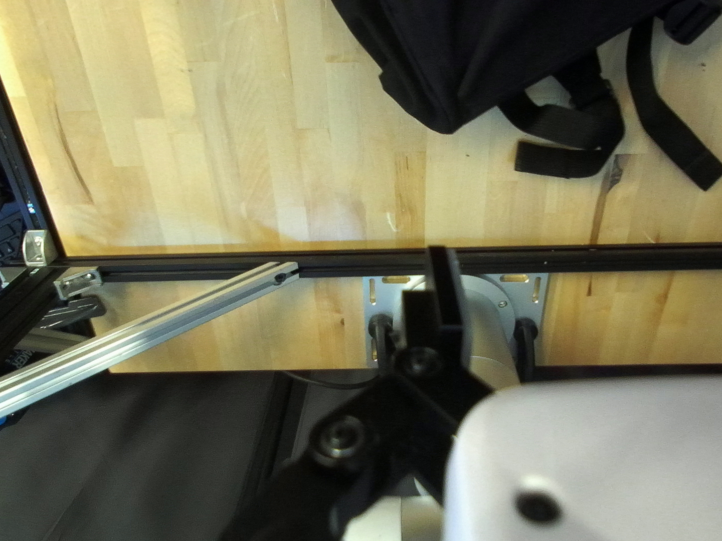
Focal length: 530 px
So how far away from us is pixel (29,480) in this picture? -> Roughly 59.7 cm
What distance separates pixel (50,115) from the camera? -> Roughly 46.9 cm
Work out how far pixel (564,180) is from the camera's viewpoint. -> Roughly 46.9 cm
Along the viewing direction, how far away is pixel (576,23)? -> Roughly 35.3 cm
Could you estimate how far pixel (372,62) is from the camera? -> Roughly 42.8 cm
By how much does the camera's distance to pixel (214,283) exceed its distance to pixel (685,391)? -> Roughly 45.9 cm
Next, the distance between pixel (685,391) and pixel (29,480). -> Roughly 69.1 cm
